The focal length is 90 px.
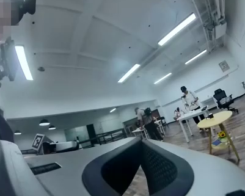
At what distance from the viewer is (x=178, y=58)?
15.121 ft

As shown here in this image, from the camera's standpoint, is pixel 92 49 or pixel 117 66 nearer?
pixel 92 49

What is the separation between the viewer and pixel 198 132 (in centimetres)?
266.0

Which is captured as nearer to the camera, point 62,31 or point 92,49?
point 62,31

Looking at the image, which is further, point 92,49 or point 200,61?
point 200,61

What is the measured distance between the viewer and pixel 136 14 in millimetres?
2296

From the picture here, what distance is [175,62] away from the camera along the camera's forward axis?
4.87 meters

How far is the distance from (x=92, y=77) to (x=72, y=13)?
10.861 ft

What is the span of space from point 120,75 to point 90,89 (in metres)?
2.02

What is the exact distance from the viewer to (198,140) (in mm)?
2177

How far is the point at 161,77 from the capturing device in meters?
6.54

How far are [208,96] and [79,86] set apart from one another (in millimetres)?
7661

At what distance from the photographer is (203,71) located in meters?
4.62

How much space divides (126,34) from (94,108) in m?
3.62

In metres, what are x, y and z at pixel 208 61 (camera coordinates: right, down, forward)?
(5.539, -2.317, 4.234)

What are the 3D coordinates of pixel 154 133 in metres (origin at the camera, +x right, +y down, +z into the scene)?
(1.349, 1.558, 3.743)

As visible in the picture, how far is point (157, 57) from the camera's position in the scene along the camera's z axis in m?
4.13
